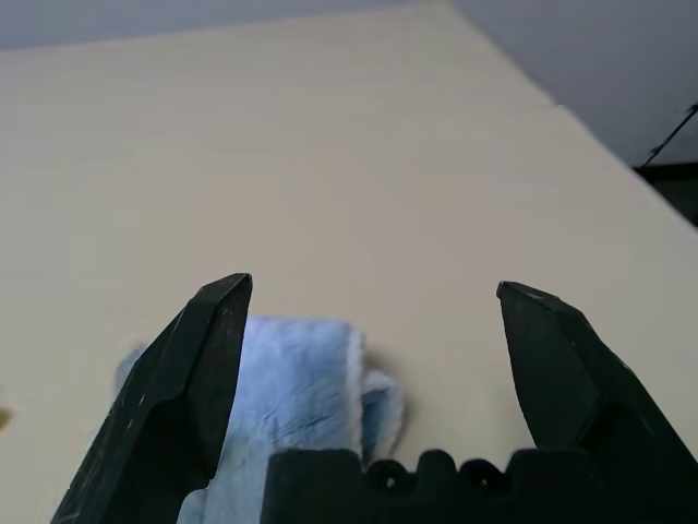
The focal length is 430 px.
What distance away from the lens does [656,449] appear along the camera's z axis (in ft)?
0.227

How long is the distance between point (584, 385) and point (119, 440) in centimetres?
8.3

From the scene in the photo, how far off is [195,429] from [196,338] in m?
0.017

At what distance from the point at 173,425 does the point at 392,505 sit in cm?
4.1

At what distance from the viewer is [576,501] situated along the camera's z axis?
5.8 cm

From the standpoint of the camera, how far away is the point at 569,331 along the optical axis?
0.305 ft

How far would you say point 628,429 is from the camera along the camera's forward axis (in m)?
0.075

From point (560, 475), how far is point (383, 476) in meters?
0.025

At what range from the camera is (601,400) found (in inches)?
3.06

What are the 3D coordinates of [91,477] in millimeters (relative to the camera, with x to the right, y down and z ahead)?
(-36, 31, 61)

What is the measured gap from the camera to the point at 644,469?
71 millimetres

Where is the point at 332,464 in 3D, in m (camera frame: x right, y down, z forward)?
(-0.002, 0.029, 0.062)

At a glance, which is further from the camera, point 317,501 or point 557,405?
point 557,405

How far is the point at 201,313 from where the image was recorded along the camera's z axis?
0.092m

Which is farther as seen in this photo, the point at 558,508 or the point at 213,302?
the point at 213,302

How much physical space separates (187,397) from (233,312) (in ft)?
0.105

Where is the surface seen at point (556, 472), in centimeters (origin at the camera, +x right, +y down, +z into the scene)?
(3.1, 3.0, 6.1)

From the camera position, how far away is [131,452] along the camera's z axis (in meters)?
0.064

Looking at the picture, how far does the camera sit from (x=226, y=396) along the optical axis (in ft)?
0.320

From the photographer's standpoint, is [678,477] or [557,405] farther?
[557,405]
